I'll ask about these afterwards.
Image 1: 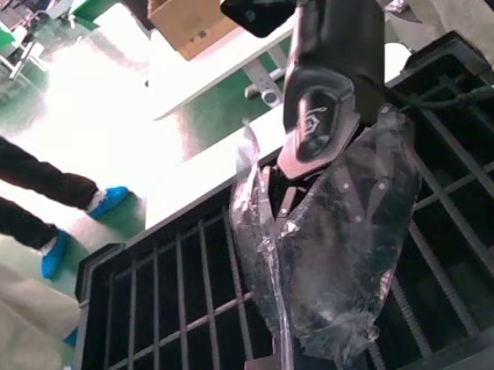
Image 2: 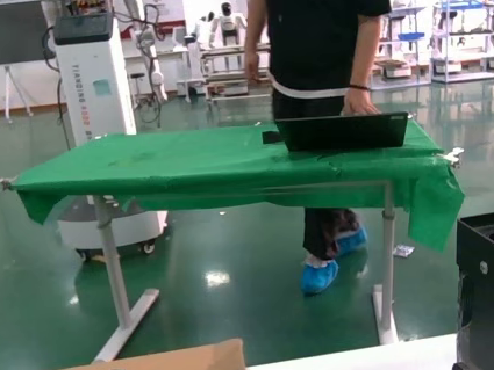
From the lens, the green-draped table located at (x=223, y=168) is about 1.22 m away.
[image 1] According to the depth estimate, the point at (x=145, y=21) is 1.68 m from the camera.
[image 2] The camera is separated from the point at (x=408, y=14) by 6.09 m.
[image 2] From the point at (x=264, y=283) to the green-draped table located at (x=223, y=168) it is 1.01 m.
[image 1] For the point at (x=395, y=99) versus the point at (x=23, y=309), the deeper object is the point at (x=23, y=309).
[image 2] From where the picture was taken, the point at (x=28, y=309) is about 2.13 m away.
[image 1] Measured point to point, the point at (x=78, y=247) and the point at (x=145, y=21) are 1.40 m apart.
